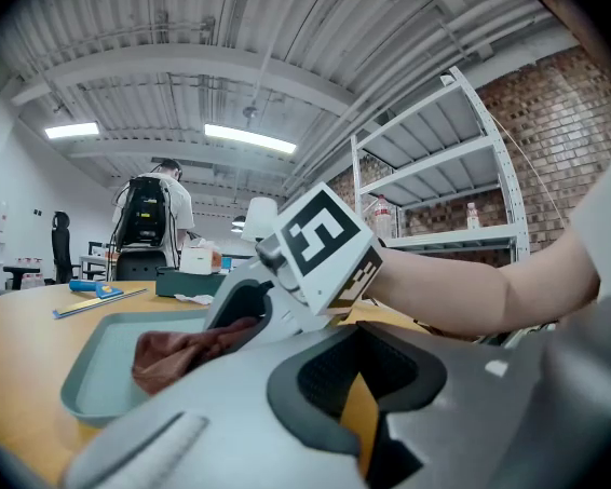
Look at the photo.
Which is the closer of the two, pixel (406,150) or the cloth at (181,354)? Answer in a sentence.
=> Comparing pixel (406,150) and the cloth at (181,354), the smaller distance from the camera belongs to the cloth at (181,354).
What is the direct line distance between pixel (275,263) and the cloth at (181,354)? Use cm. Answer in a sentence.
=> In the real scene, pixel (275,263) and the cloth at (181,354) are separated by 12.5 cm, point to point.
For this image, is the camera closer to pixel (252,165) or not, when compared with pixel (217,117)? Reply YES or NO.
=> NO.
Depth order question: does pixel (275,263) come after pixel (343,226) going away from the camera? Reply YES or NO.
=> YES.
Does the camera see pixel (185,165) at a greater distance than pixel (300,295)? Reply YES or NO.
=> YES.
